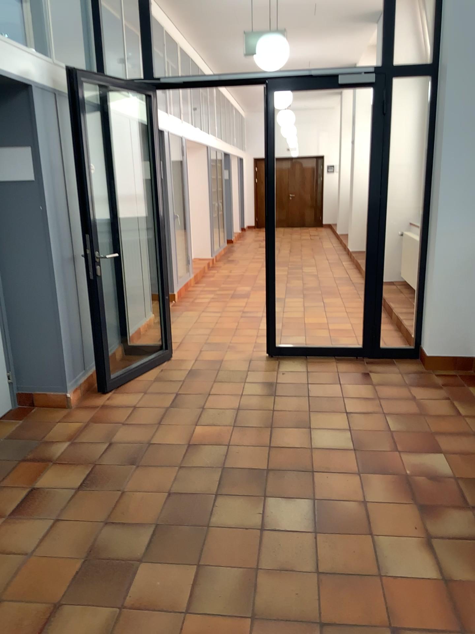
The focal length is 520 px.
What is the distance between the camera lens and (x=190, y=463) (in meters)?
2.92

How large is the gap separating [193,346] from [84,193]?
1.78 metres

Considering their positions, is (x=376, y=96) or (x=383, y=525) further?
(x=376, y=96)

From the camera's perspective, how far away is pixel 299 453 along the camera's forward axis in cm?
300

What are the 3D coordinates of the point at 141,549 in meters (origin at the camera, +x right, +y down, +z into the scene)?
(-0.41, 1.03, 2.25)

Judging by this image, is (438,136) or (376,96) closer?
(438,136)

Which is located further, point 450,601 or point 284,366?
point 284,366

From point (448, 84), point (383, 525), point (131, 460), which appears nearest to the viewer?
point (383, 525)

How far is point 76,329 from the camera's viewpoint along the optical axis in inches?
150

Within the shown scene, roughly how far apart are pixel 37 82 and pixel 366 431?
3014mm

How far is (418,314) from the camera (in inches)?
167

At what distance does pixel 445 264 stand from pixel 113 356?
9.09ft

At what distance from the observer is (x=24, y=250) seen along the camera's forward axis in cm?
356

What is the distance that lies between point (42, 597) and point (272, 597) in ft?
2.91

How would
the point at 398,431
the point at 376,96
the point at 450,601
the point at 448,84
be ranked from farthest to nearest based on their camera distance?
the point at 376,96 > the point at 448,84 > the point at 398,431 > the point at 450,601

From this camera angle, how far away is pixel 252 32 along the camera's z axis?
4434 millimetres

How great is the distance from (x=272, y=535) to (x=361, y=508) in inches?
18.5

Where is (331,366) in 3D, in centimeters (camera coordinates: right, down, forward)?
(78, 46, 428)

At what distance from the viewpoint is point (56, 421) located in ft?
11.4

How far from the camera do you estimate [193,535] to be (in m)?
2.34

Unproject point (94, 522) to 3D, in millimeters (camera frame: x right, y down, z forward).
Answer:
(-663, 988, 2438)

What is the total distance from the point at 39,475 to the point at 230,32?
3839 millimetres

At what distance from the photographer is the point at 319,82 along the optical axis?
13.4 ft
